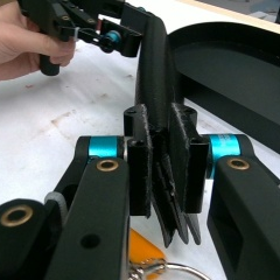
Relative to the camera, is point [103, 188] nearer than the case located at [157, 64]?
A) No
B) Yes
B
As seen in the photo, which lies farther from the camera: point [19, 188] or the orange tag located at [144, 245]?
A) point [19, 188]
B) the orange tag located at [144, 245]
A
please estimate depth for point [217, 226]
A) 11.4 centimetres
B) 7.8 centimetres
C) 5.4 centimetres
B
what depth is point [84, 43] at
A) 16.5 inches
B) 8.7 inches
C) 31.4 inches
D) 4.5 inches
A
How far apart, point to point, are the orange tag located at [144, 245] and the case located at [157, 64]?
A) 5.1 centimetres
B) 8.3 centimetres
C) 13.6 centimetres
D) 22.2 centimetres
C
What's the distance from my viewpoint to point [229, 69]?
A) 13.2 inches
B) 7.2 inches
A
